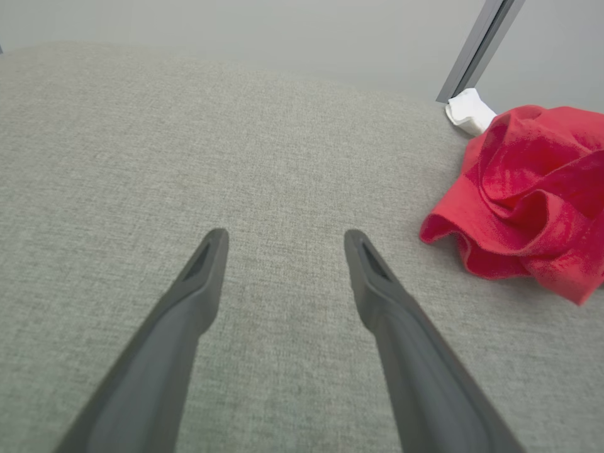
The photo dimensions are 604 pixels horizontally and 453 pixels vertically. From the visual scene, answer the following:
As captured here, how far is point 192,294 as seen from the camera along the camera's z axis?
0.078 m

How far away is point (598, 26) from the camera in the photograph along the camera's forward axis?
52.9 centimetres

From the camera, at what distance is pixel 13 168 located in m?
0.164

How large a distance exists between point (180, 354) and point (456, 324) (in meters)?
0.124

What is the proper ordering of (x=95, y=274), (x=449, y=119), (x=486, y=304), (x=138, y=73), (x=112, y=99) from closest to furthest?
(x=95, y=274) < (x=486, y=304) < (x=112, y=99) < (x=138, y=73) < (x=449, y=119)

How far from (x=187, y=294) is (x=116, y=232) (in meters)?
0.091

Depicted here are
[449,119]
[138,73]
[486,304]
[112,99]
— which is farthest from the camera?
[449,119]

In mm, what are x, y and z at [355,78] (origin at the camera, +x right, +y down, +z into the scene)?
(110, -304, 627)

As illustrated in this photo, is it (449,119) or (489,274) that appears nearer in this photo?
(489,274)

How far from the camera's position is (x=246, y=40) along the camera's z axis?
595mm

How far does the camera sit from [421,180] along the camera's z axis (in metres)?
0.215

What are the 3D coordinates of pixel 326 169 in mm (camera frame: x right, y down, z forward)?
(17, -38, 206)

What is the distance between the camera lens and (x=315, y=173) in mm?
201

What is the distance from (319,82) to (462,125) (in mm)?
154

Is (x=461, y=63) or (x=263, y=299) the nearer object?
(x=263, y=299)

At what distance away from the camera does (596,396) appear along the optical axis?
0.435 feet

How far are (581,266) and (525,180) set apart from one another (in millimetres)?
71

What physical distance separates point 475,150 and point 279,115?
0.152 m

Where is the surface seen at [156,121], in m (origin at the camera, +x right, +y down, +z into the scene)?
(-0.102, -0.074, 0.214)

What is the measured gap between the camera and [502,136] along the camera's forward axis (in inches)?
7.39

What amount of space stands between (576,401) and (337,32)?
24.72 inches

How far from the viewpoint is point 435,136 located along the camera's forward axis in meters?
0.274

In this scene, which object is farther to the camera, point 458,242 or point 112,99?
point 112,99
